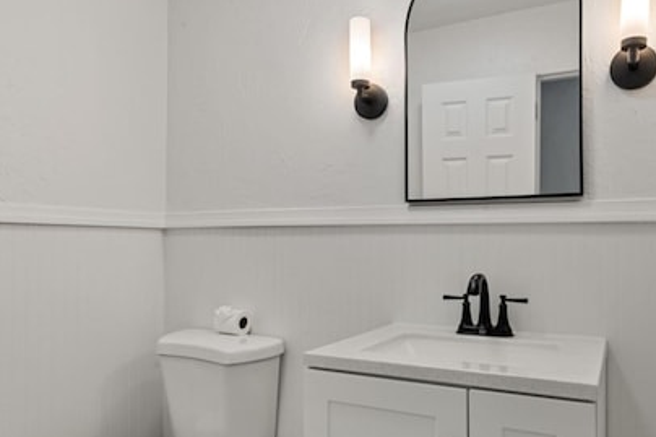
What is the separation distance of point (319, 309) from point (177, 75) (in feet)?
3.37

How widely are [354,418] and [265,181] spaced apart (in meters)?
0.93

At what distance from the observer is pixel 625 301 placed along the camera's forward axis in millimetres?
1233

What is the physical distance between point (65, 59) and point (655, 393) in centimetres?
191

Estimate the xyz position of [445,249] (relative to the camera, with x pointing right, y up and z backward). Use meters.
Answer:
(0.34, -0.09, -1.46)

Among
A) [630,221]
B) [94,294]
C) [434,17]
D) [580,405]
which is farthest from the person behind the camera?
[94,294]

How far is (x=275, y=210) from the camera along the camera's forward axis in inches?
69.5

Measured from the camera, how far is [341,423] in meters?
1.10

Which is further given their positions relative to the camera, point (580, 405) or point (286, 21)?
point (286, 21)

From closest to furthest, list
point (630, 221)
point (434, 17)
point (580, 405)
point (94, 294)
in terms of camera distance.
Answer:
point (580, 405) < point (630, 221) < point (434, 17) < point (94, 294)

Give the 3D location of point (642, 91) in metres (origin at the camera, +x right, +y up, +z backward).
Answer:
(0.77, 0.31, -1.23)

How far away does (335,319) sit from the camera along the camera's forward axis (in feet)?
5.36

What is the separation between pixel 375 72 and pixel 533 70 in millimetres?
467

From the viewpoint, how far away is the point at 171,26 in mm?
2037

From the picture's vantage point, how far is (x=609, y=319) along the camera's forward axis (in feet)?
4.10

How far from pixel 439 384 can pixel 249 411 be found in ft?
2.70

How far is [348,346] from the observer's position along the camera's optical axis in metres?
1.22

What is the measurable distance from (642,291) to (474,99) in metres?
0.65

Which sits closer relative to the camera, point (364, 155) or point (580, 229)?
point (580, 229)

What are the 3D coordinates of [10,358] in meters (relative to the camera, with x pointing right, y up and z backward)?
(-0.88, -0.39, -1.54)

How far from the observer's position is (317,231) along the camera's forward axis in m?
1.68

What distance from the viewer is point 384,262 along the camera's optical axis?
5.11 ft

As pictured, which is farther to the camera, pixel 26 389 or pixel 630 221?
pixel 26 389
